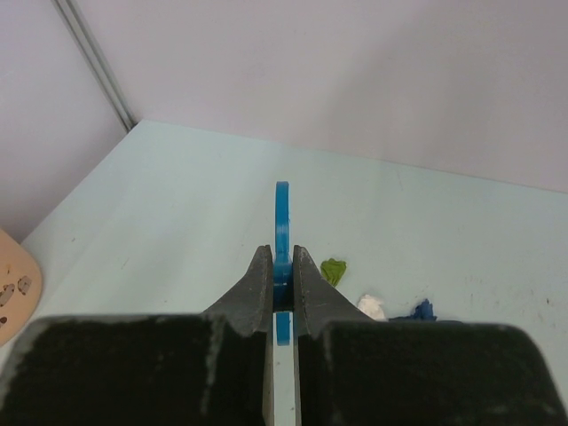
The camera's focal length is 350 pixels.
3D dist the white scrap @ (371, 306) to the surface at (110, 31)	76.6 centimetres
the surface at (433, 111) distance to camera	60.7 centimetres
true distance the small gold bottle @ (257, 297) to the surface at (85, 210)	not found
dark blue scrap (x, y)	(422, 311)
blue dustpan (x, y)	not in this picture
